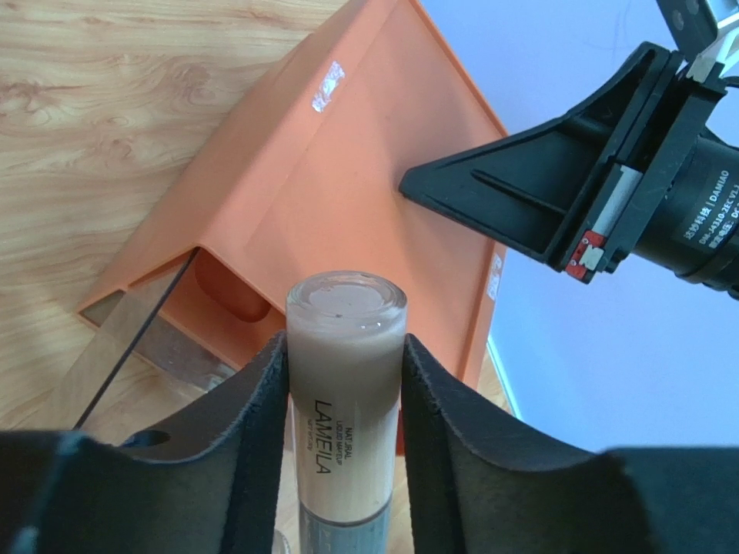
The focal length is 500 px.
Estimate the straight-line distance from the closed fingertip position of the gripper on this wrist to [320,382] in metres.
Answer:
0.03

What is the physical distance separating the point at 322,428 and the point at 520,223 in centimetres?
14.2

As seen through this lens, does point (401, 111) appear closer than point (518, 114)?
Yes

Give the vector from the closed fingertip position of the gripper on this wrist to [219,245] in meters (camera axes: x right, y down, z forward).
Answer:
(-0.044, -0.031, 0.020)

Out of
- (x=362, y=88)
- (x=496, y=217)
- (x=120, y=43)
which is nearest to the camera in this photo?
(x=496, y=217)

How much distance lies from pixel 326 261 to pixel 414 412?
0.12 metres

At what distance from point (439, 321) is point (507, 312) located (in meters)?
0.37

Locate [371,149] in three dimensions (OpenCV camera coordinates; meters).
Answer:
(0.001, -0.063, 0.250)

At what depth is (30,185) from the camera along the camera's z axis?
0.853 ft

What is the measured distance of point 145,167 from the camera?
31.1 cm

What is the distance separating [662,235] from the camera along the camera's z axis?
0.21m

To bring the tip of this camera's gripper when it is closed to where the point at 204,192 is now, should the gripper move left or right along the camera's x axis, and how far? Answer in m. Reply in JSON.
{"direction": "left", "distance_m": 0.064}

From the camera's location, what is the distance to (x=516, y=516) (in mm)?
50

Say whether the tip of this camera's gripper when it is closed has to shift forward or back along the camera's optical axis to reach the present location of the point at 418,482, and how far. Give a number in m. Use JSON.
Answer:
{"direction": "back", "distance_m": 0.055}

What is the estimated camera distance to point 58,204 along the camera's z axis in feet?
0.88

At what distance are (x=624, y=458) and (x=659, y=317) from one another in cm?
55.9

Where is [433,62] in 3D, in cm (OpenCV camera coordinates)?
(4.0, -13.3, 31.2)

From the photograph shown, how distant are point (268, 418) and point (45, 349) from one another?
0.22 m

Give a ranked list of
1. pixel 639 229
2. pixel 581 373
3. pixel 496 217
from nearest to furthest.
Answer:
1. pixel 639 229
2. pixel 496 217
3. pixel 581 373

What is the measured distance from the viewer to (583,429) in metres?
0.60

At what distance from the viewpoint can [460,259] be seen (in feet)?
0.94

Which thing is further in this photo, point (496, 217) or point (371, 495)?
point (496, 217)

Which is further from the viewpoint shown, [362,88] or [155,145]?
[155,145]

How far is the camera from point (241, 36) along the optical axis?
0.39m

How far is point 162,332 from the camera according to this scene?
244mm

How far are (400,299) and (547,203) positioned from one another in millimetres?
118

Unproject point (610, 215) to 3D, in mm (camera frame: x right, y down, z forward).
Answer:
(94, -24, 200)
